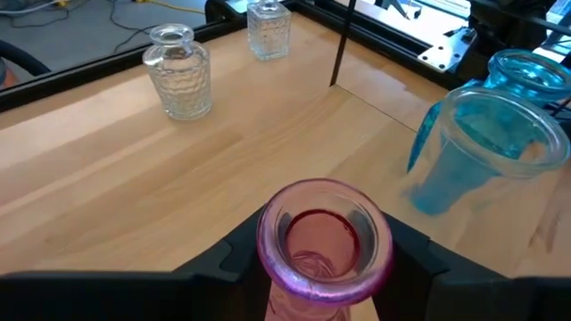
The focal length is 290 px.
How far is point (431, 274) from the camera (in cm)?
5.9
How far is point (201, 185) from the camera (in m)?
0.257
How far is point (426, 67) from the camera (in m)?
0.465
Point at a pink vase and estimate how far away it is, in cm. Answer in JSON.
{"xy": [324, 232], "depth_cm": 8.0}
